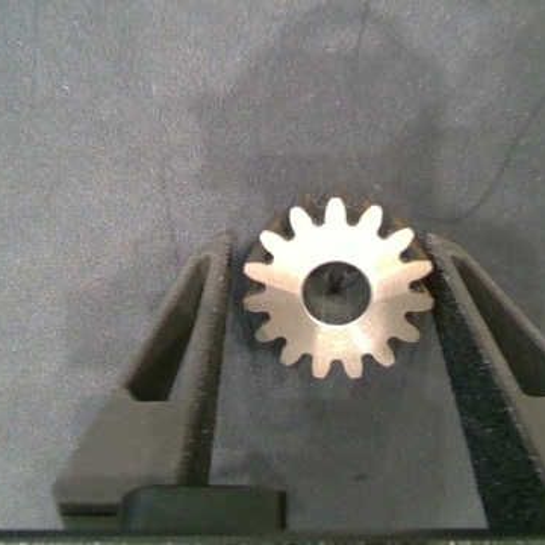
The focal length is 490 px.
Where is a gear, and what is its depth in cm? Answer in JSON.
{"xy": [336, 256], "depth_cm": 11.0}
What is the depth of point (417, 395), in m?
0.140
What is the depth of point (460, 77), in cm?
11.4
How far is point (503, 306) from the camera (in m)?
0.092
